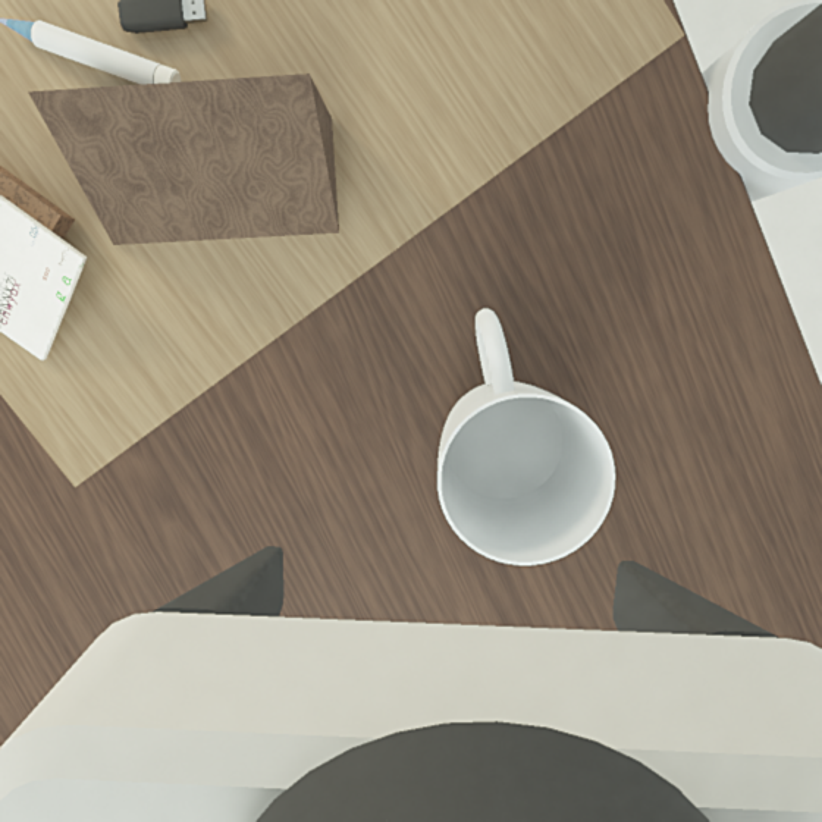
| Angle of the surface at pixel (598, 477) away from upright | 1 degree |
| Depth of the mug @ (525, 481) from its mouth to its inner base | 0.09 m |
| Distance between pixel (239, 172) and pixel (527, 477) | 0.24 m |
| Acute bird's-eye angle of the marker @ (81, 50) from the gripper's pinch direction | 17 degrees |
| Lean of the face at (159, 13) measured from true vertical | 88 degrees |
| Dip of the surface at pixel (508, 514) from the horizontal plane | 87 degrees |
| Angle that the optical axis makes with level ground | 81 degrees |
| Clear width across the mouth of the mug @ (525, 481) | 0.08 m |
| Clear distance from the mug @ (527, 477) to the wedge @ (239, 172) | 0.10 m |
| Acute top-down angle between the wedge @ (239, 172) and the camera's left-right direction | 3 degrees |
